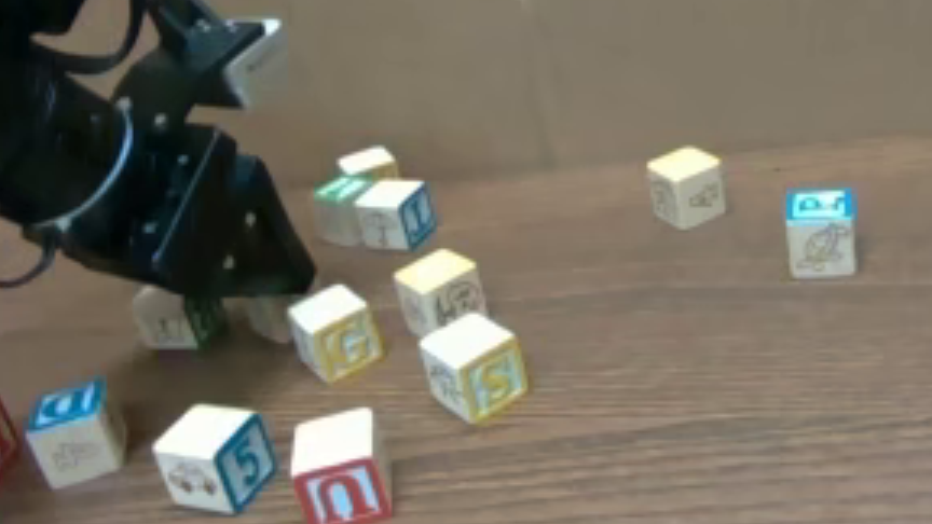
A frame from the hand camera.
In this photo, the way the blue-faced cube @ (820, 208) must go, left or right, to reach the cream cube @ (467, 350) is left.
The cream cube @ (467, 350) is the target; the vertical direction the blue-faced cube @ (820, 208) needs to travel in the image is down.
